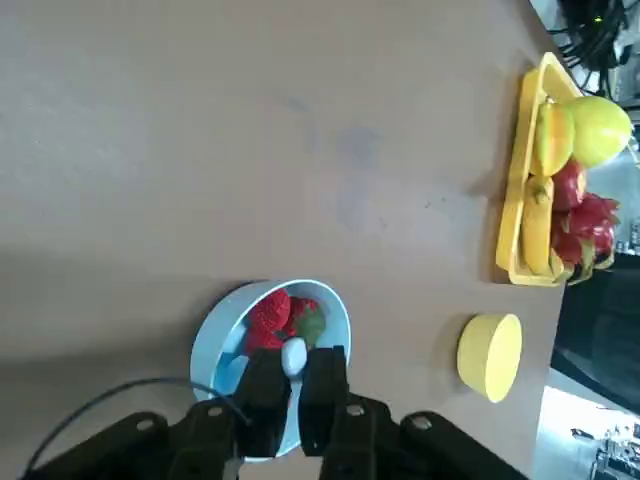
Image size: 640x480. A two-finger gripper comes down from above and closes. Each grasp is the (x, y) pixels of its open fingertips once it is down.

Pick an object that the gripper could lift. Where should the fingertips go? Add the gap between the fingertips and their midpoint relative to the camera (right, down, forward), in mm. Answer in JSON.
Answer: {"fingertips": [[99, 371], [111, 411]], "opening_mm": 26, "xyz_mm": [-124, 84, 218]}

